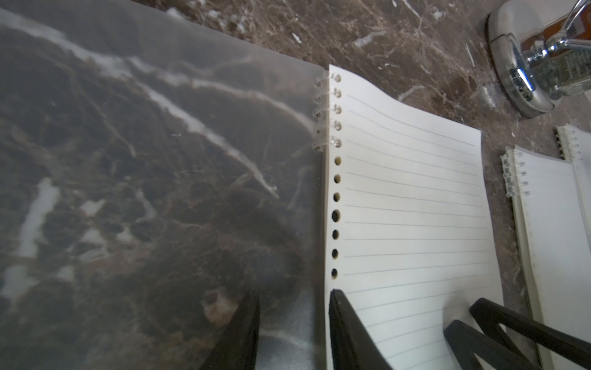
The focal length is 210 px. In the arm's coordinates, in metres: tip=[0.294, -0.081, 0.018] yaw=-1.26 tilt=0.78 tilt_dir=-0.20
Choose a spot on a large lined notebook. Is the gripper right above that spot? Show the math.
Large lined notebook: pixel (413, 265)
Going straight down, the gripper lands at: (283, 295)
Gap right in the image ≈ 0.093 m
Gap up in the image ≈ 0.008 m
Image right, in the arm's axes = (cos(yaw), sin(yaw)) = (cos(-1.26), sin(-1.26)) = (0.306, -0.952)
Image up, in the arm's axes = (-sin(yaw), cos(yaw)) = (0.952, 0.306)
Move = gap right × image right + gap up × image up = 0.093 × (0.306, -0.952) + 0.008 × (0.952, 0.306) = (0.036, -0.086) m
Goal = tip + move = (0.294, -0.081) + (0.036, -0.086) = (0.330, -0.167) m
Length of the move = √(0.036² + (-0.086)²) = 0.093 m
Lined up (within 0.02 m)? 0.093 ≥ 0.02, so no
